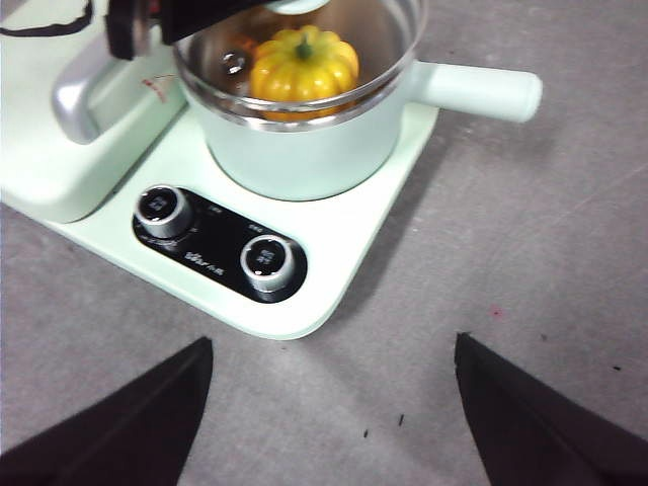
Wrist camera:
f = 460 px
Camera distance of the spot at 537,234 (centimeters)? Maybe 37.6cm.
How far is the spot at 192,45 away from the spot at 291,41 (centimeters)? Estimated: 7.0cm.
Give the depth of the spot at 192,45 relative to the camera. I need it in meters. Roughly 0.301m from the viewpoint.
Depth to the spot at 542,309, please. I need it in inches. Close to 13.7in.
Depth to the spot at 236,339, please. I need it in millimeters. It's 345mm away.
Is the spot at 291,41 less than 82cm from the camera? Yes
